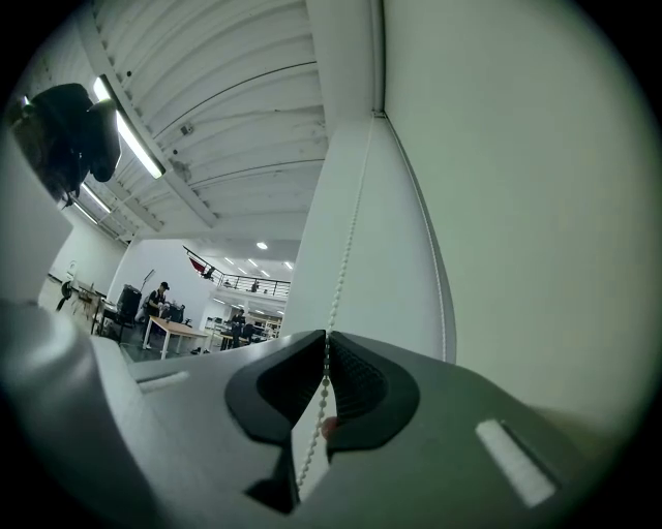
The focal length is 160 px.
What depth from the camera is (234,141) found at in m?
0.954

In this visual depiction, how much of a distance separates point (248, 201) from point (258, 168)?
1.627 feet

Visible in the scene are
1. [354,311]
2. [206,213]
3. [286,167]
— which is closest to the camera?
[354,311]

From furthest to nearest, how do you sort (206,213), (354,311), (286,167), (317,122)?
(206,213), (286,167), (317,122), (354,311)

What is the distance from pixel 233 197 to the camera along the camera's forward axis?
1.532 meters

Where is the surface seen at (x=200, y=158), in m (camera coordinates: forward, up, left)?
(1.065, 0.958, 1.252)

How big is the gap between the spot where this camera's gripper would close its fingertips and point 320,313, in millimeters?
85

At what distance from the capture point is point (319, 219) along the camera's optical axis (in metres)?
0.268

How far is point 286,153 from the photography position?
106.9 cm

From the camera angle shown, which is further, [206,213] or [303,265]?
[206,213]

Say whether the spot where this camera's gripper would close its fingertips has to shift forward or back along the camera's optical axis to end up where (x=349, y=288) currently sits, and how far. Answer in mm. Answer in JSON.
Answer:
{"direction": "forward", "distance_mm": 95}

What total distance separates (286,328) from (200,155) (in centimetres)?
179.0

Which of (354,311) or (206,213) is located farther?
(206,213)

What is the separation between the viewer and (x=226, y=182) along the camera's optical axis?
1339 mm

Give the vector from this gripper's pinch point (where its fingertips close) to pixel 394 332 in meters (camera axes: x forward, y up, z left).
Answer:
(0.062, -0.034, -0.081)

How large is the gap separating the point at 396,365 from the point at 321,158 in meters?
1.330

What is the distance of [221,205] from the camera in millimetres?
1643

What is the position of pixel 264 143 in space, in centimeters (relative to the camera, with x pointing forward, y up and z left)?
(98.9, 89.9, 52.3)

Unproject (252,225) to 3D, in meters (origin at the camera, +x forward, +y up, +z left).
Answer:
(1.745, 0.404, 0.952)

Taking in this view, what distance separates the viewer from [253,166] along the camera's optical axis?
3.889ft

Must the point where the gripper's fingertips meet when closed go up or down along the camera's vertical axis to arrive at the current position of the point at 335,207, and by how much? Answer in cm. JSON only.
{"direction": "up", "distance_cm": 14.8}

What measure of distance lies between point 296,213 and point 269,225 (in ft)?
1.144

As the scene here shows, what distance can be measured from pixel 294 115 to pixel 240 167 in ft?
2.331

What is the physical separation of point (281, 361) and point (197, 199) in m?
2.310

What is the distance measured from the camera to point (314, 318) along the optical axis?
0.187 metres

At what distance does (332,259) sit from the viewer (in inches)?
8.84

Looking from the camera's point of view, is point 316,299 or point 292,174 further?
point 292,174
